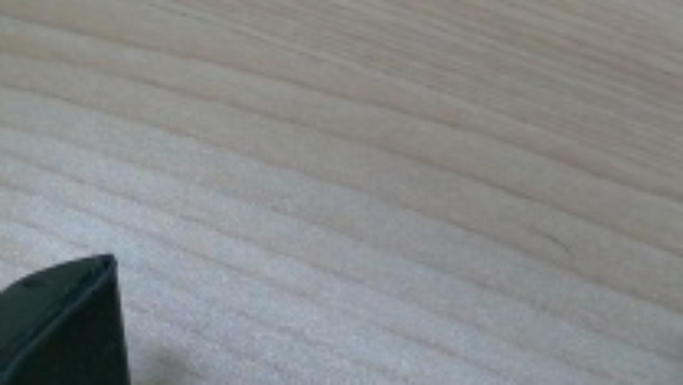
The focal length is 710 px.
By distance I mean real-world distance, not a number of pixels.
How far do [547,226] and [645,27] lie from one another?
0.047 m

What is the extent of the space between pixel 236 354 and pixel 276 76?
0.051m

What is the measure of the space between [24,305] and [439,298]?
0.187 feet

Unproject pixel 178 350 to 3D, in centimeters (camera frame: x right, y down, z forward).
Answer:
(-2.3, 2.3, 10.3)

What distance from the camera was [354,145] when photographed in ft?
0.392

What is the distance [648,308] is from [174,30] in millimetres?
95

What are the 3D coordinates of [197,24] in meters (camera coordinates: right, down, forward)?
(-0.026, -0.031, 0.135)

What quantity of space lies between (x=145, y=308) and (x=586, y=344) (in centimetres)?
6.5

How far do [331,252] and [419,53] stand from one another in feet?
0.139

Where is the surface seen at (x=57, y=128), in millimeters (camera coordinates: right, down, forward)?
(-48, -11, 124)

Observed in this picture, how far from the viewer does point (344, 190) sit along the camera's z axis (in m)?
0.115

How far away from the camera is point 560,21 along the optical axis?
13.1cm

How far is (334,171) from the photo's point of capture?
0.117m

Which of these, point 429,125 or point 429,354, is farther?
point 429,125

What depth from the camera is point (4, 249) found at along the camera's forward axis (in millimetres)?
113

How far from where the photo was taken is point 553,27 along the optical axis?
0.428 feet

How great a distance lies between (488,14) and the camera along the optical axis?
133 millimetres

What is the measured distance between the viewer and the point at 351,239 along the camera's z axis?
0.110 meters

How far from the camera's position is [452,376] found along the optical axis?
98 millimetres

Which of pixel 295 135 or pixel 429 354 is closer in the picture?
pixel 429 354
